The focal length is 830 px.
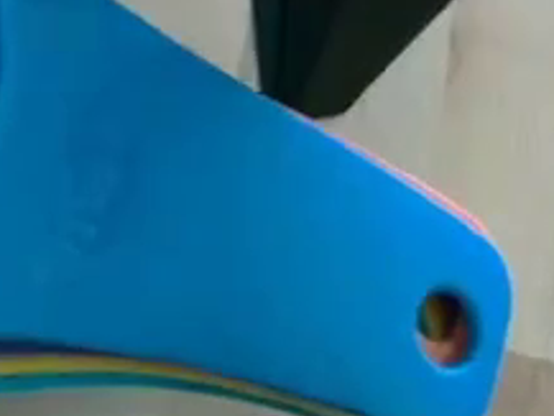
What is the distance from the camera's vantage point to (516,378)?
174 millimetres

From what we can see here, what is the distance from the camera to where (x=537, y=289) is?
18.1 centimetres

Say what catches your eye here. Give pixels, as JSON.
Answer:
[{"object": "stacked handles", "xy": [409, 399]}]

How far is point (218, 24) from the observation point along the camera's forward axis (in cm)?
18.0

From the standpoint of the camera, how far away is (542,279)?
182 mm

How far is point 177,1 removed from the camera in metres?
0.18
